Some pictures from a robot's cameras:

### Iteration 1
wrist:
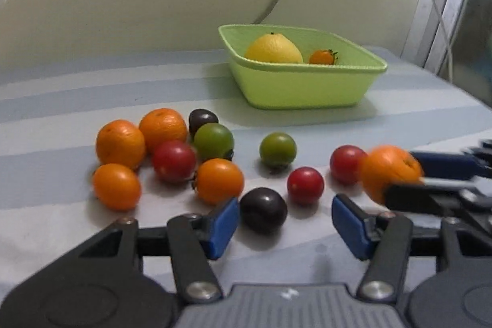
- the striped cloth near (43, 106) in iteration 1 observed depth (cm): 23.8

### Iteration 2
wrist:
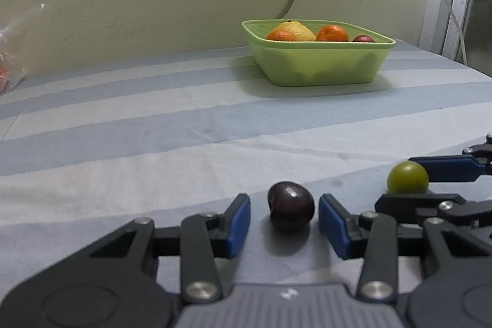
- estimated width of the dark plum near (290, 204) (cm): 2.3
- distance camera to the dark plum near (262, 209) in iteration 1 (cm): 16.6
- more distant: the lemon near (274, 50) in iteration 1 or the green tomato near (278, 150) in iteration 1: lemon
